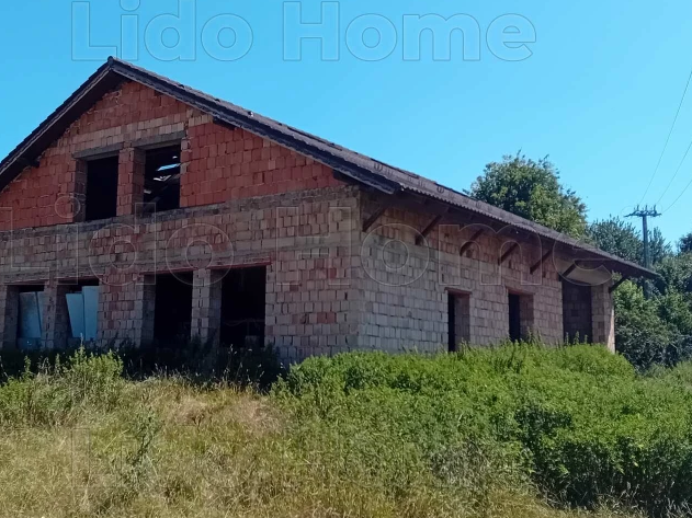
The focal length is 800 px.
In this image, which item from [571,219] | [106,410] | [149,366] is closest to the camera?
[106,410]

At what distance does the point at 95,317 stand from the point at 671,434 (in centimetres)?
1113

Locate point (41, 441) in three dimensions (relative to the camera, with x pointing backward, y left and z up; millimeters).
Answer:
(-7702, 2970, -1784)

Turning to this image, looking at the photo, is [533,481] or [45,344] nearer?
[533,481]

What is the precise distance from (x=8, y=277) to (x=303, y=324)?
739 centimetres

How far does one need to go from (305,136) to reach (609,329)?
1096 cm

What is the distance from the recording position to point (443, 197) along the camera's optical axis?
40.5 feet

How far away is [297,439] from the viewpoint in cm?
770

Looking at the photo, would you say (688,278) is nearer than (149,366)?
No

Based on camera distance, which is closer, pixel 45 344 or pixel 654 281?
pixel 45 344

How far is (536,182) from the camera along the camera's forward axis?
3611 cm

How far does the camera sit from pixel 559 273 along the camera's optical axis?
19342 mm

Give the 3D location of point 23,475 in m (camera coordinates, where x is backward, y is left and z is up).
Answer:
(-6.56, 2.68, -1.80)

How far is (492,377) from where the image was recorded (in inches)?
410

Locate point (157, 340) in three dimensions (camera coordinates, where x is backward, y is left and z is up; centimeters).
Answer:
(-1435, 341, -147)

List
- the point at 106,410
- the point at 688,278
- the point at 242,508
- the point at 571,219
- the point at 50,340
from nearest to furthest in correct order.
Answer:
the point at 242,508
the point at 106,410
the point at 50,340
the point at 571,219
the point at 688,278

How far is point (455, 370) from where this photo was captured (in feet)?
34.2

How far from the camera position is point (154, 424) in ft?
27.2

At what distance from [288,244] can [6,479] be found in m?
6.97

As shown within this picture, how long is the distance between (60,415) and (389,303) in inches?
221

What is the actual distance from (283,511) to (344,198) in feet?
22.6

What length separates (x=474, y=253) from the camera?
610 inches

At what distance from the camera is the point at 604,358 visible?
1523 cm
